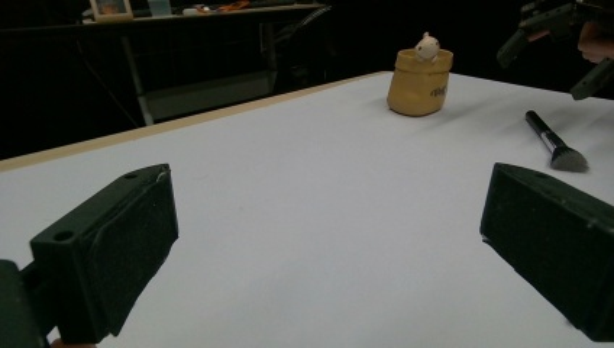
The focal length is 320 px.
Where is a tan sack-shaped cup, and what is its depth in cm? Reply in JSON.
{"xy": [419, 84], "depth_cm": 42.1}
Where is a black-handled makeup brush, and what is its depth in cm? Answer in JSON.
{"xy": [568, 161], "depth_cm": 30.4}
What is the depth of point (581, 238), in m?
0.066
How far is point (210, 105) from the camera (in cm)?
171.8
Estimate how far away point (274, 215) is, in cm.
26.2
